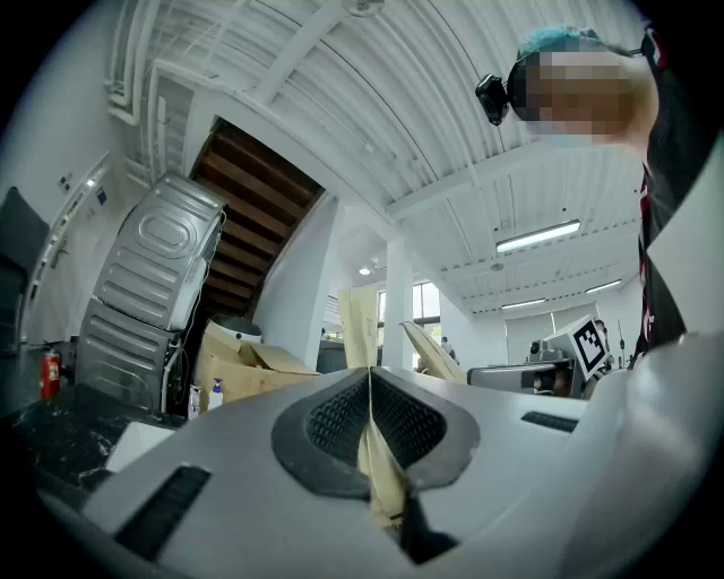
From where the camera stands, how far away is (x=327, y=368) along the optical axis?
1259 mm

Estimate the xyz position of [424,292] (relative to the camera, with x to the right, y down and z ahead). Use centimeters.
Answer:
(218.7, 19.2, 590.9)

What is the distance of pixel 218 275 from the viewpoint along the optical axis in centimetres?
181.0

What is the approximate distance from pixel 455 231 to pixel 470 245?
1.522 ft

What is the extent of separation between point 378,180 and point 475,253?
203.3 cm

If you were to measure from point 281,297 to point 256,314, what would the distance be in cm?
91.0

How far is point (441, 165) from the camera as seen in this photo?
4.497 ft

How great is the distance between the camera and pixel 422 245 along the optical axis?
2.531 meters

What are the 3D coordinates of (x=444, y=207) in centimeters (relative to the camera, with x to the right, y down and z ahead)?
(95.9, -95.2, 182.5)

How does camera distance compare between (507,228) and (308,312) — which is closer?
(308,312)

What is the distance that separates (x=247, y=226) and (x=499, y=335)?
6.923m

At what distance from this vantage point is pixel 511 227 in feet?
6.086

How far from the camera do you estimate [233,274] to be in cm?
183.7

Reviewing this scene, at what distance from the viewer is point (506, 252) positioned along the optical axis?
2.430 meters

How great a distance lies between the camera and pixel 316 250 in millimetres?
1516

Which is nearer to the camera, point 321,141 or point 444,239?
point 321,141
